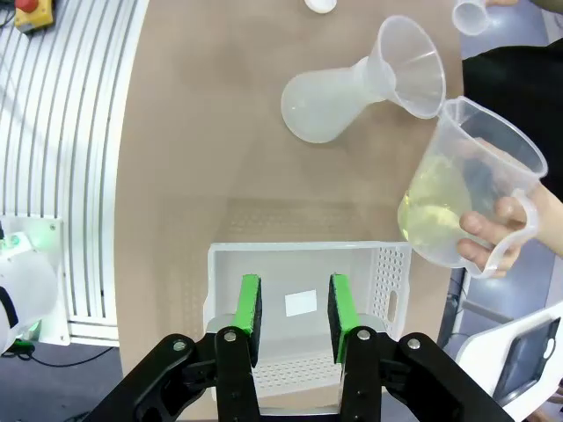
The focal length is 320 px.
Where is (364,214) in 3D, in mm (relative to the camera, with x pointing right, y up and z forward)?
(131, 0, 495)

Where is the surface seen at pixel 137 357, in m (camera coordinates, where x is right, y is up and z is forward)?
(-0.209, -0.207, 0.396)

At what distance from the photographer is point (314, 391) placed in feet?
1.627

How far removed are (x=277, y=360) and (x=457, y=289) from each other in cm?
152.7

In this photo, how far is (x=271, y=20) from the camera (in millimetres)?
417

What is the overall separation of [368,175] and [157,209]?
320mm

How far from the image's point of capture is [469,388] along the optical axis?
0.239ft

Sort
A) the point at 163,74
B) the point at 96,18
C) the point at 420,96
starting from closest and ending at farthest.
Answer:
the point at 420,96 < the point at 163,74 < the point at 96,18

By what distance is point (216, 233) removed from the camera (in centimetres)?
42.3

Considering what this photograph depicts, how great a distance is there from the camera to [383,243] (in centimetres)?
42.3

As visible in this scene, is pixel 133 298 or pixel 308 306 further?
pixel 308 306

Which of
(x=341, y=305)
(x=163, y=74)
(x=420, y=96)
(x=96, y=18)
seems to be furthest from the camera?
(x=96, y=18)

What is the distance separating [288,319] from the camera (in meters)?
0.467

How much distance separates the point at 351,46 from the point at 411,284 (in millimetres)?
430

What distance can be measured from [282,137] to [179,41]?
0.663 ft

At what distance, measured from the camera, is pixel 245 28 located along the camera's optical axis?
0.407 m

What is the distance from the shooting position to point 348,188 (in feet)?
1.580

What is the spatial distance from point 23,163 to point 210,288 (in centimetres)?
43.1

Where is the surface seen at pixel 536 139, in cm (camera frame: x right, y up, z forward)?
(47.7, 14.1, 45.0)

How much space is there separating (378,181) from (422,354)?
1.423 ft

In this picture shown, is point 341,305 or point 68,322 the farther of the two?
point 68,322

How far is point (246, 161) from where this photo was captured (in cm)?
42.7

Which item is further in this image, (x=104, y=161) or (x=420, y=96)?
(x=104, y=161)
